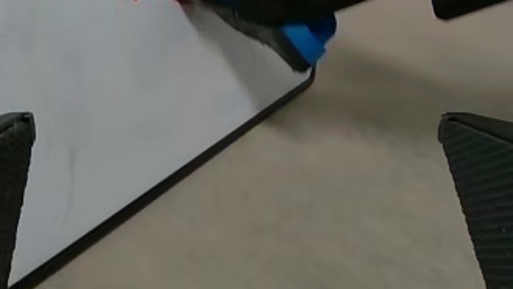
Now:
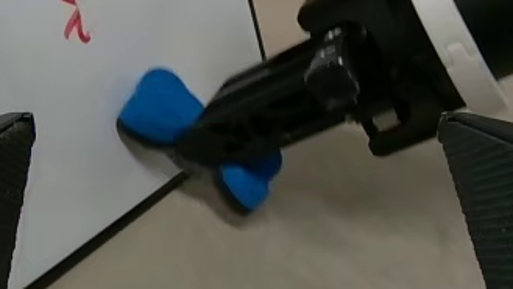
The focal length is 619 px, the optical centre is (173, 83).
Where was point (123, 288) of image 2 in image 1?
[170, 247]
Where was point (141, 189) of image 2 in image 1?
[185, 151]
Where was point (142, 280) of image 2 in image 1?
[189, 240]
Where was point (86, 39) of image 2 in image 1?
out of view
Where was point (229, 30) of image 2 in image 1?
out of view
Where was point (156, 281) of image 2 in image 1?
[203, 242]
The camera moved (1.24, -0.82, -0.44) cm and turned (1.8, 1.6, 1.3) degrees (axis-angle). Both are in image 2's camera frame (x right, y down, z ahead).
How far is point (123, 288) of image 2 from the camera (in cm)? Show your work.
In image 1: (170, 247)
Lens distortion: small
Corrected for the turn = (170, 247) rotated by (-1.8, -1.6, -1.3) degrees = (157, 268)
Shift in x = 157 − 123 = 34 px
Pixels from centre = 157 − 173 = -16 px
Depth = (focal length × move right − pixels from centre × move ahead) ÷ shift = (619 × 1.24 − (-16) × (-0.44)) ÷ 34 = (767.56 − 7.04) ÷ 34 = 760.52 ÷ 34 = 22.4 cm
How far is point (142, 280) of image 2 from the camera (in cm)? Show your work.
In image 1: (189, 240)
Lens distortion: small
Corrected for the turn = (189, 240) rotated by (-1.8, -1.6, -1.3) degrees = (176, 261)
Shift in x = 176 − 142 = 34 px
Pixels from centre = 176 − 173 = 3 px
Depth = (focal length × move right − pixels from centre × move ahead) ÷ shift = (619 × 1.24 − 3 × (-0.44)) ÷ 34 = (767.56 − (-1.32)) ÷ 34 = 768.88 ÷ 34 = 22.6 cm
